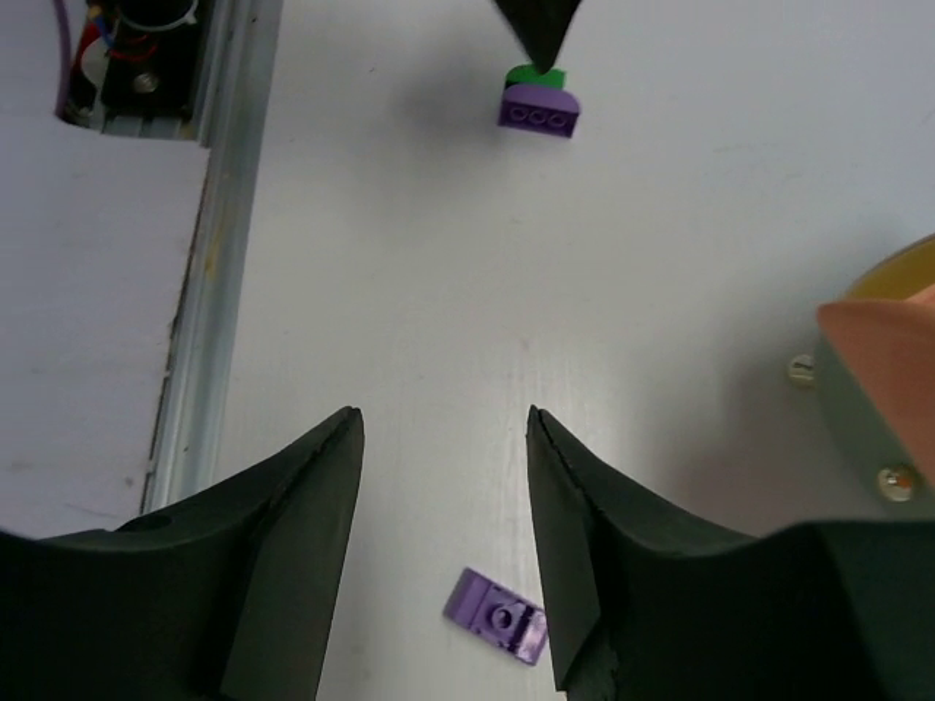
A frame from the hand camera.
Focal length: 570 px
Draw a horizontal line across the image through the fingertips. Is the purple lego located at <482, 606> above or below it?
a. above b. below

b

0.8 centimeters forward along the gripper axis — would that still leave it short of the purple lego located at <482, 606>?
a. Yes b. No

a

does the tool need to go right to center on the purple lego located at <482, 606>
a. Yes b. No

a

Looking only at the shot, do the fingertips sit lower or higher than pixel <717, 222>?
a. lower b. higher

a

